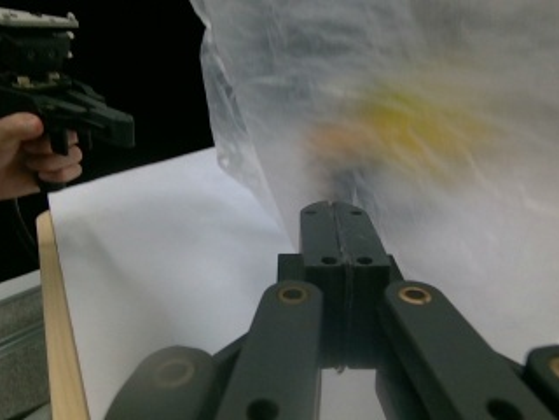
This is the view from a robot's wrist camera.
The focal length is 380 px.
<question>Is the camera more than 300 mm away from the spot at (212, 235)? Format: JSON</question>
<answer>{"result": true}</answer>
<question>distance from camera to the spot at (180, 268)? Report lengths in mm. Format: JSON</question>
<answer>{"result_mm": 373}</answer>
<question>Say the depth of the spot at (151, 202). Report lengths in mm. Format: JSON</question>
<answer>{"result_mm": 506}</answer>
<question>depth from camera for the spot at (402, 399)
Report lengths in mm. Format: JSON</question>
<answer>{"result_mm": 61}</answer>
